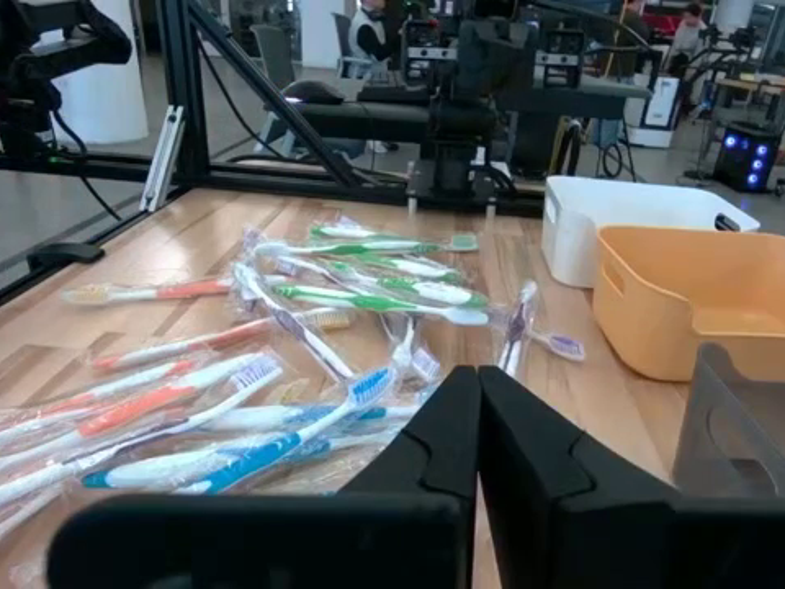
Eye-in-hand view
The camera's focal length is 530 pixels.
Identify whether the toothbrush @ 316,295 is left or right of the gripper in the image. Tell me briefly.
Answer:
I'm going with left.
What is the remaining forward travel for the fingers to reach the toothbrush @ 316,295? Tell me briefly.
Answer:
0.318 meters or so.
